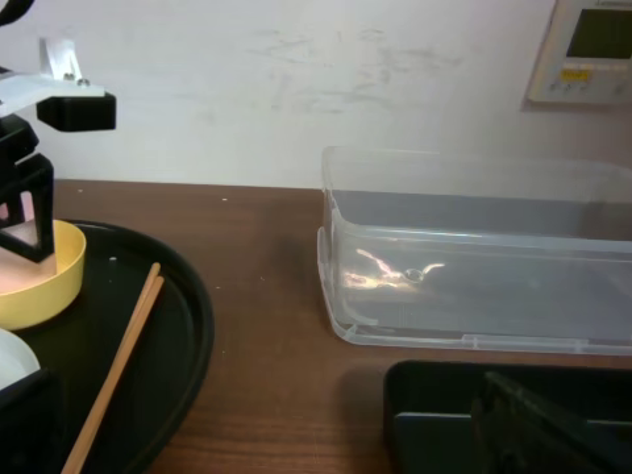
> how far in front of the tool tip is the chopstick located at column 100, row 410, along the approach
0.122 m.
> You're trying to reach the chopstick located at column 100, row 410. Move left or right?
Left.
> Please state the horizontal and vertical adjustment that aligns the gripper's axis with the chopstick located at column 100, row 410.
Left: 0.104 m, down: 0.136 m.
